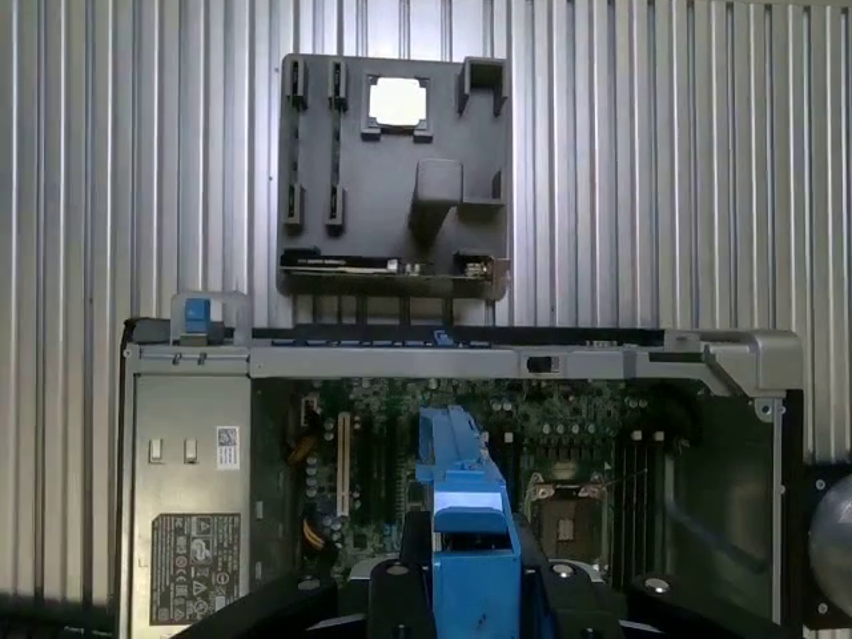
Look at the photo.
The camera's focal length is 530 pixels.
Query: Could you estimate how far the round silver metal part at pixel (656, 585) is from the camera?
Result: 9.4 cm
